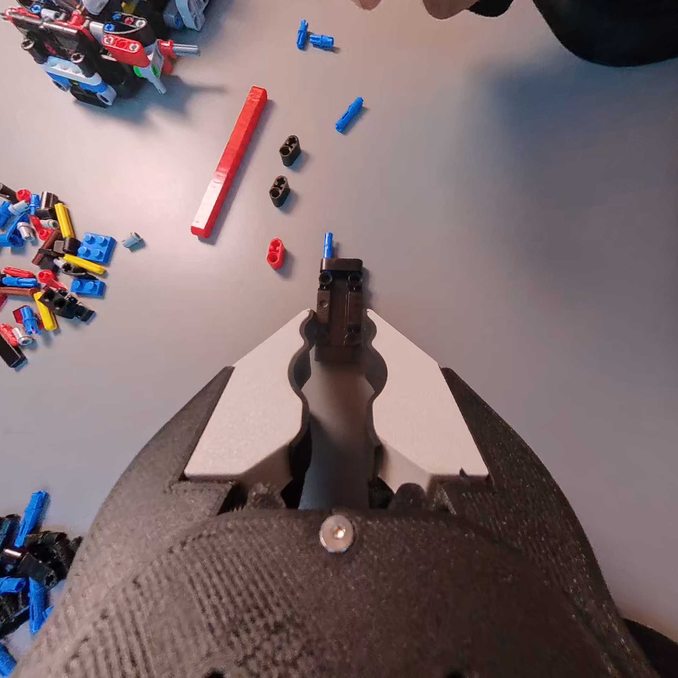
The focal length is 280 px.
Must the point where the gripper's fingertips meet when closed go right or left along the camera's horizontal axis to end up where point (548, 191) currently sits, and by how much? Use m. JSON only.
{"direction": "right", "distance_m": 0.122}

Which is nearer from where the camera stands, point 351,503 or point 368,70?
point 351,503

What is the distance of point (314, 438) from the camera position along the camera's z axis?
14.6cm

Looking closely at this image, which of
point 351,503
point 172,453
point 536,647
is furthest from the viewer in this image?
point 351,503

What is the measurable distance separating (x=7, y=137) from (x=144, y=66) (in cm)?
10.7

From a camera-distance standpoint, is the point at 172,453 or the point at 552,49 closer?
the point at 172,453

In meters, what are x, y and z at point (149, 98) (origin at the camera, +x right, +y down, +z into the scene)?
(-0.123, -0.156, 0.185)

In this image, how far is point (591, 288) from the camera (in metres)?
0.154

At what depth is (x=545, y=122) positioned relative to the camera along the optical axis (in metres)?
0.173

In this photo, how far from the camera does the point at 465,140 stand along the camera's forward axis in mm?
173

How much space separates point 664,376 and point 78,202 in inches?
13.46

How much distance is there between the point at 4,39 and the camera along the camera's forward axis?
0.645ft

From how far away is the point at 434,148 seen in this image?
17.2 centimetres

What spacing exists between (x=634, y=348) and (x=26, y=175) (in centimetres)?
36.6

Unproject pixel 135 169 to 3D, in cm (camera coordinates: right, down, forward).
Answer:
(-12.7, -10.5, 17.7)

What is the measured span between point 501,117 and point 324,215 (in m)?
0.125

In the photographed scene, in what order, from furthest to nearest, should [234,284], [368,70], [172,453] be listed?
[368,70] → [234,284] → [172,453]

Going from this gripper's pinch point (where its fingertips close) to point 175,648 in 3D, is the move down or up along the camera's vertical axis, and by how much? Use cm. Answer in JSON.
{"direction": "down", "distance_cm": 5.6}

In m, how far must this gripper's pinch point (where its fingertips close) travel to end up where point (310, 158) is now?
0.100

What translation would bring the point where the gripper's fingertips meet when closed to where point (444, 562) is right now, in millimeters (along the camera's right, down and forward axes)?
(17, 51, -106)

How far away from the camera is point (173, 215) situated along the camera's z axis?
0.171 metres

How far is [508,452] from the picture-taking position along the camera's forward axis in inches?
2.70

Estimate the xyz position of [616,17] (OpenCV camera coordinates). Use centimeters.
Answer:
(15.9, -18.5, 16.3)

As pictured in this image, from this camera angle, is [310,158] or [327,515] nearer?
[327,515]

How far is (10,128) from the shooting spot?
184mm

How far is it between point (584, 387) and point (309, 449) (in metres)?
0.150

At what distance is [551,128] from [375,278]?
0.143 metres
